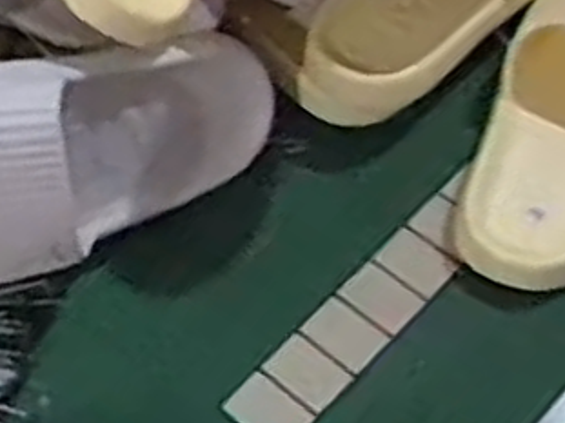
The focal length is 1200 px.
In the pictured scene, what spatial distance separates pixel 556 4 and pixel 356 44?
0.121 metres

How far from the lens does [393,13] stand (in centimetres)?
71.1

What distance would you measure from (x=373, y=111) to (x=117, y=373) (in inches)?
8.32

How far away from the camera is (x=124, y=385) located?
62.3 cm

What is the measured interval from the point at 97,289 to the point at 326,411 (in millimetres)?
141

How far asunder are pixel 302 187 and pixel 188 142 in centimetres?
8.7

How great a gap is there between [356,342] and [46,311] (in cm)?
16.6

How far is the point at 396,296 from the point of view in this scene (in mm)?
658

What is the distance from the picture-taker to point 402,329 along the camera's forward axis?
65.0cm

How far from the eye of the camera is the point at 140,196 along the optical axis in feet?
2.117

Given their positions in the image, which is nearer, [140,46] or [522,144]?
[140,46]

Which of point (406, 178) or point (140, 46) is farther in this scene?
point (406, 178)

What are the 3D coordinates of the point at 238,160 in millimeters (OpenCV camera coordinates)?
(-24, -28, 670)

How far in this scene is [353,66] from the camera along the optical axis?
683 millimetres

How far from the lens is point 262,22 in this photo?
2.374ft

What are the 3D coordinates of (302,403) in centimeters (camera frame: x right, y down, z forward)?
(1.0, 9.9, 61.8)

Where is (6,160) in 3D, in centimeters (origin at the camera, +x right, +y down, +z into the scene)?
(-12.7, -2.4, 54.5)

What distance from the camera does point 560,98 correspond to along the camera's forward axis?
712mm

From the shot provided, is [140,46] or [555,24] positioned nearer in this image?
[140,46]

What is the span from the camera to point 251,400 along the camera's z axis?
0.613 meters

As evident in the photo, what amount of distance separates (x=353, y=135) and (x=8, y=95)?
23.2 centimetres
